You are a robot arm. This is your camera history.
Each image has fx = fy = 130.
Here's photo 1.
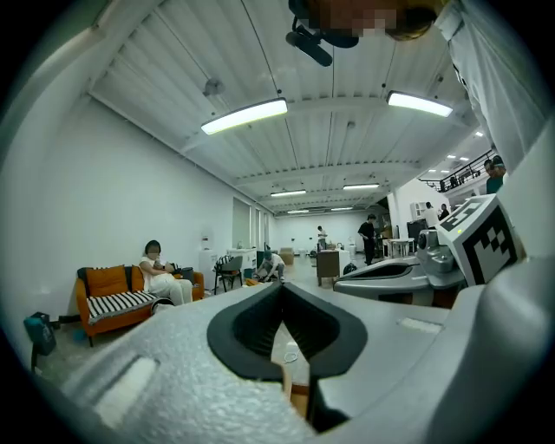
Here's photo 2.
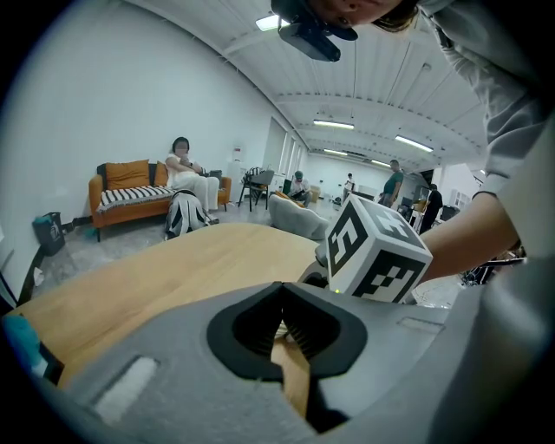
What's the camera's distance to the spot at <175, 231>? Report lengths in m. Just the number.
1.02

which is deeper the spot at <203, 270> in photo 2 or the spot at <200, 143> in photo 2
spot at <200, 143> in photo 2

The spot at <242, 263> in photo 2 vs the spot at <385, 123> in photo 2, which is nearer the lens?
spot at <242, 263> in photo 2

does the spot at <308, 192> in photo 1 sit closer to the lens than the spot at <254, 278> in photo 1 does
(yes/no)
no

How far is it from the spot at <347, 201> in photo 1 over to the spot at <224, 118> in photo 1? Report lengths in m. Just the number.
5.04

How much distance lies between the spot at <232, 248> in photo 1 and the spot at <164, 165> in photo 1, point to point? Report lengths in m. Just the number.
2.76

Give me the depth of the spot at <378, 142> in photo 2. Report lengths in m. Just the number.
3.42

